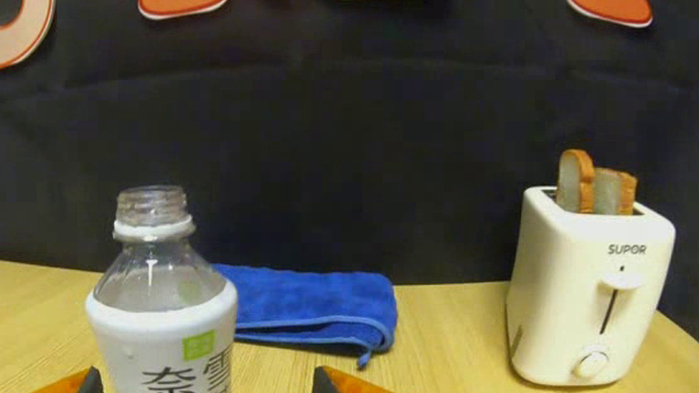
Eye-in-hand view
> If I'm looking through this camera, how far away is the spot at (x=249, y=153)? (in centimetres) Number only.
46.1
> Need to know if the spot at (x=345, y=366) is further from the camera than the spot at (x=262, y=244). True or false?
False.
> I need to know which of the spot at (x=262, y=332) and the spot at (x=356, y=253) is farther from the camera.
spot at (x=356, y=253)
